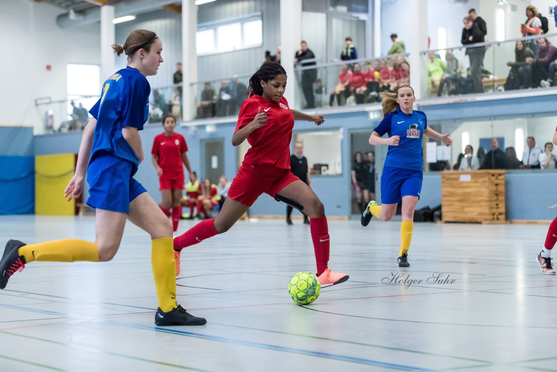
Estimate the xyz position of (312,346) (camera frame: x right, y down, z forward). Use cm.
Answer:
(17, 81, 380)

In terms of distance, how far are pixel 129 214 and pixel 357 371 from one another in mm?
1906

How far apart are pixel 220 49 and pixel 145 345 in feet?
102

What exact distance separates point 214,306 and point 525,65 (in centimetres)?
1664

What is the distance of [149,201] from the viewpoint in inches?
177

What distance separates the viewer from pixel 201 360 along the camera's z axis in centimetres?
346

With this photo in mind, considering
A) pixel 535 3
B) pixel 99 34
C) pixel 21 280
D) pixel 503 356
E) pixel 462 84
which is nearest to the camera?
pixel 503 356

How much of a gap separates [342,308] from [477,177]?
1648 cm

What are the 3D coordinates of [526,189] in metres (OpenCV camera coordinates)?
(6.87, 0.10, 20.75)

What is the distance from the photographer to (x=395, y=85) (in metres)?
22.1

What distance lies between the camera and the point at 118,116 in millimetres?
4418

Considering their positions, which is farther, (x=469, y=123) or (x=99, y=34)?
(x=99, y=34)

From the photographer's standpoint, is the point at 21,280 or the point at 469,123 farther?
the point at 469,123

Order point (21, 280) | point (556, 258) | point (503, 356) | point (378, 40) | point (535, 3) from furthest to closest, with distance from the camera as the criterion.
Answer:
1. point (378, 40)
2. point (535, 3)
3. point (556, 258)
4. point (21, 280)
5. point (503, 356)

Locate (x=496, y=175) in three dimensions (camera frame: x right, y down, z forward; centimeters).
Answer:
(607, -30, 2086)

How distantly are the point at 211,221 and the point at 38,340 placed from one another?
2.64 metres

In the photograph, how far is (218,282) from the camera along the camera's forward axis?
6824 millimetres

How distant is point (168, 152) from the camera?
1320cm

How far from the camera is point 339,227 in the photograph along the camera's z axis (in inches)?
746

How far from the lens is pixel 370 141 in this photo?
8453 mm

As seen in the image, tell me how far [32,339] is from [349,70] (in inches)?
802

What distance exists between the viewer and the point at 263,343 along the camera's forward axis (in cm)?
390
